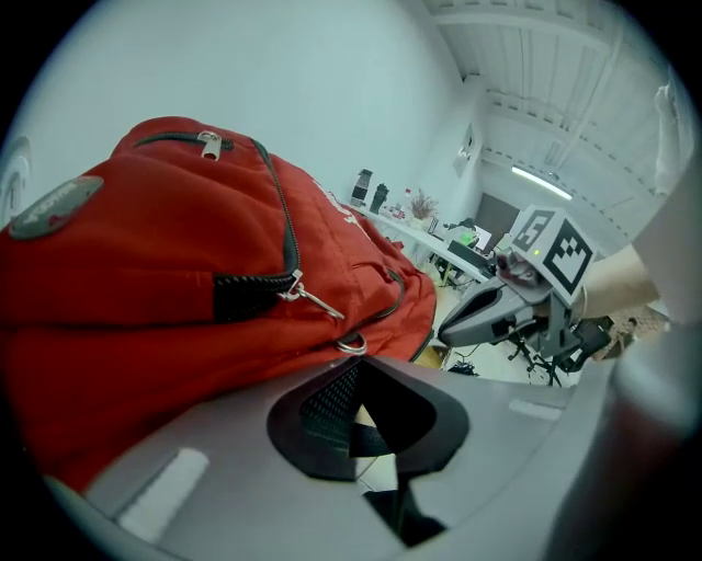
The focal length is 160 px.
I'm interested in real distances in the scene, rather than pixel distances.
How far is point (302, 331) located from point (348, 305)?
0.036 metres

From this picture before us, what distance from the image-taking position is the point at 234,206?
62 millimetres

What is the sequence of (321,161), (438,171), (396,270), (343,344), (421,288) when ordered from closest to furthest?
(343,344)
(421,288)
(396,270)
(321,161)
(438,171)

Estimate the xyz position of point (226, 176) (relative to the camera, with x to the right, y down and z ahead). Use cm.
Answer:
(-7.8, -6.3, 7.7)

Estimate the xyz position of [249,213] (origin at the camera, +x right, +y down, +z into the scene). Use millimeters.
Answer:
(-50, -32, 68)

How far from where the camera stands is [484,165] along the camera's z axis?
9.053 feet

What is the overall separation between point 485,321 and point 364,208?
1.061 metres

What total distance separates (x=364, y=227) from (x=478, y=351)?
2041 millimetres

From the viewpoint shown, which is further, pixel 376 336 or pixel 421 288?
pixel 421 288

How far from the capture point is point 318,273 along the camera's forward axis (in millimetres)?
102

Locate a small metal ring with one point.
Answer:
(351, 345)

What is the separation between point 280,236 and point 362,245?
2.83 inches

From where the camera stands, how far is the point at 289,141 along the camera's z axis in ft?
2.162

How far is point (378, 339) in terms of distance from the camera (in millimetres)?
157

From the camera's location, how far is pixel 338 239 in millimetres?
123

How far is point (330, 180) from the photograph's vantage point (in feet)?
3.130

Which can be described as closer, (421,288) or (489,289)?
(489,289)

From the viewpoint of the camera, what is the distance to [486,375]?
1.262m
